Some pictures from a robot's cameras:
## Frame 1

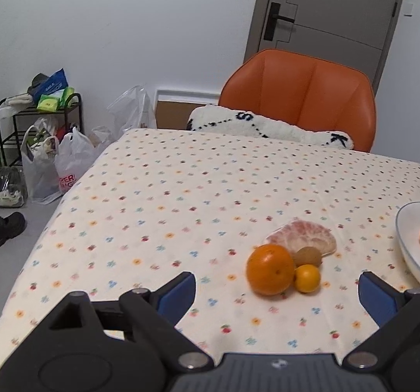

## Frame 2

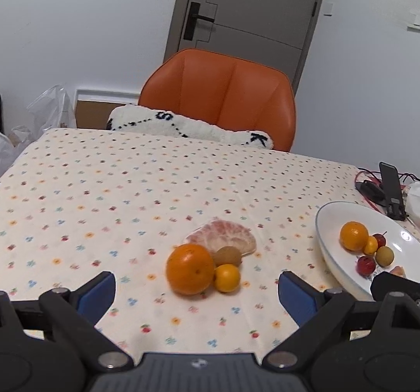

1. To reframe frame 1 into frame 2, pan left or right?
right
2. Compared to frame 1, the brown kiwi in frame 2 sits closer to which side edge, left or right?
left
